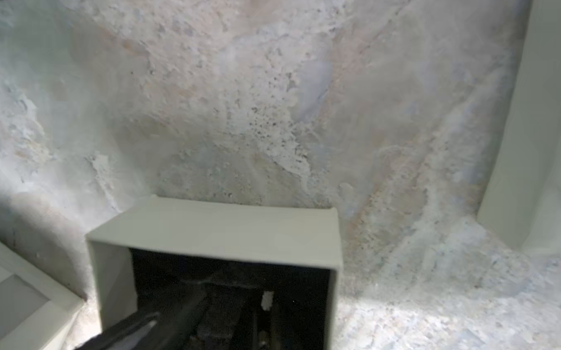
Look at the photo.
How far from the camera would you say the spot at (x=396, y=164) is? 97 millimeters
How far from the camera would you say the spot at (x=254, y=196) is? 106 millimeters
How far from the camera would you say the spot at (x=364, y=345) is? 115 millimeters
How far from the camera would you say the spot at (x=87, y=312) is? 129 millimeters
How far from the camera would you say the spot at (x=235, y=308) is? 96 millimeters
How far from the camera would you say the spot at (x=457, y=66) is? 88 millimeters
